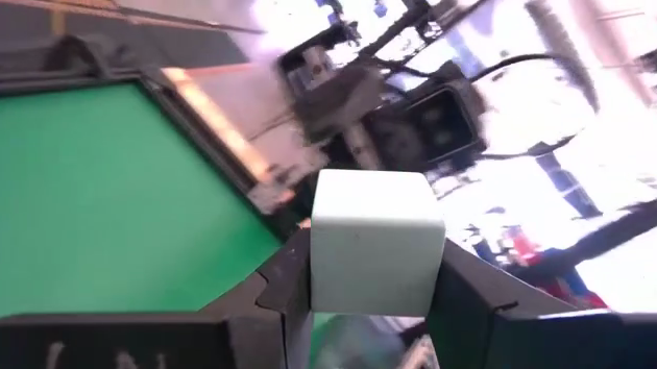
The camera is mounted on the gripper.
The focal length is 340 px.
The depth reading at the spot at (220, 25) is three thousand six hundred three millimetres.
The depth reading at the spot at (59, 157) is four hundred one millimetres.
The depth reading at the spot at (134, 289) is three hundred seventy-seven millimetres.
